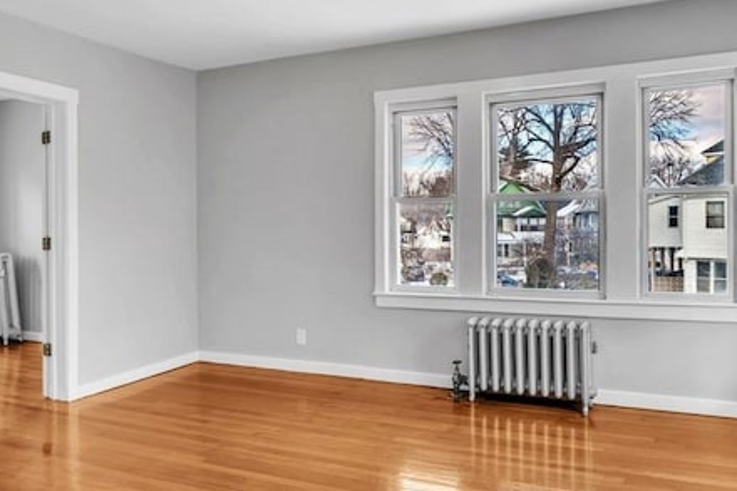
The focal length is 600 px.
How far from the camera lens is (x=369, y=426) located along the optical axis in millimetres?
3781

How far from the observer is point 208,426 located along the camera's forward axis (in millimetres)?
3901

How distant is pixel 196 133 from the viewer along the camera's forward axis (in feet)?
18.7

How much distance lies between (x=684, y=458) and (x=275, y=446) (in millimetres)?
2227

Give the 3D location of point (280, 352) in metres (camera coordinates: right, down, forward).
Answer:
(-0.75, 0.92, 5.31)

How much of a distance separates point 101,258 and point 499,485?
3.50 meters

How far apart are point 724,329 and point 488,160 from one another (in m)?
1.97

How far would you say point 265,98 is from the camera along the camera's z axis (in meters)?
5.33

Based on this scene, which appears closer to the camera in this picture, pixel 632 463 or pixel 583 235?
pixel 632 463

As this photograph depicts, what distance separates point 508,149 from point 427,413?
199 cm

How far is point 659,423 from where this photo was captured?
364 cm

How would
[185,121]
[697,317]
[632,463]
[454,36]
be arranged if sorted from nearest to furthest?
[632,463], [697,317], [454,36], [185,121]

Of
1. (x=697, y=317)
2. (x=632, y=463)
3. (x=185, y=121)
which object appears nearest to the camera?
(x=632, y=463)

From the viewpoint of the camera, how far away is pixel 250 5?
13.1 ft

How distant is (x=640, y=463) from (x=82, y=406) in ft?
12.0

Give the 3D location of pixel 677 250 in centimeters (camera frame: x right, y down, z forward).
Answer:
(207, 3, 388)

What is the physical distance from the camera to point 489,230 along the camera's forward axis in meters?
4.49

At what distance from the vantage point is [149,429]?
3870 mm

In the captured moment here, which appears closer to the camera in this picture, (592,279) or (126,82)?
(592,279)

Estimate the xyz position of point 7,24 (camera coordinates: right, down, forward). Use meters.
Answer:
(-2.39, -1.48, 4.20)

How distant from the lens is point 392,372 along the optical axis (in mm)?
4806

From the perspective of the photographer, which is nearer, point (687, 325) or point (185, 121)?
point (687, 325)

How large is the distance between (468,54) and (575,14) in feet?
2.68
